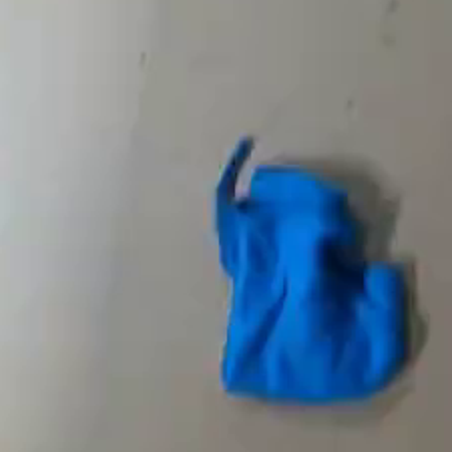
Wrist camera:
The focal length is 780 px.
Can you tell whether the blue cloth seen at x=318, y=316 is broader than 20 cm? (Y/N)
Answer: N
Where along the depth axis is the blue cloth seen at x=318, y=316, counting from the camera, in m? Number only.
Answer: 0.469
